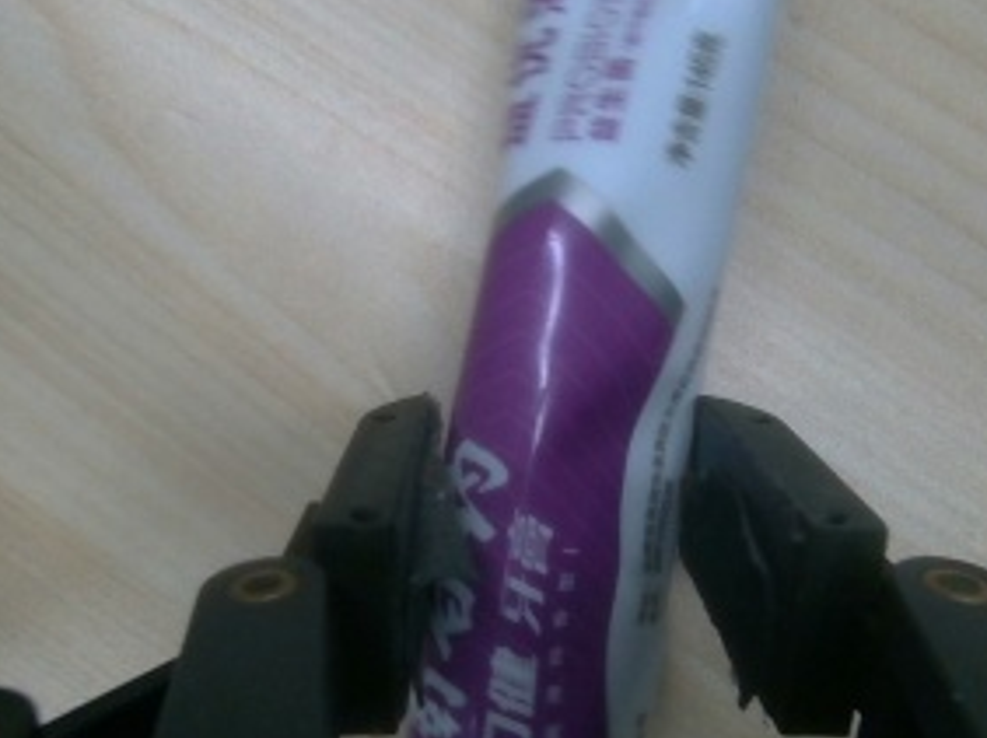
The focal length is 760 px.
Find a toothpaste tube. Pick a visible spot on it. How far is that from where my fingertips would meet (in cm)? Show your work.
Where the fingertips would meet: at (552, 449), depth ≈ 11.2 cm
Toothpaste tube: at (638, 64), depth ≈ 8.0 cm
Forward = object depth − fingertip depth = 8.0 − 11.2 = -3.2 cm
Right of the fingertips ≈ 0.7 cm
Down from the fingertips ≈ -4.3 cm
Straight-line distance = √(forward² + right² + down²) = √((-3.2)² + 0.7² + (-4.3)²) = 5.4 cm
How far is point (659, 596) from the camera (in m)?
0.085
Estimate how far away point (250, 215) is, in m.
0.124
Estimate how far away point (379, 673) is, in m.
0.072
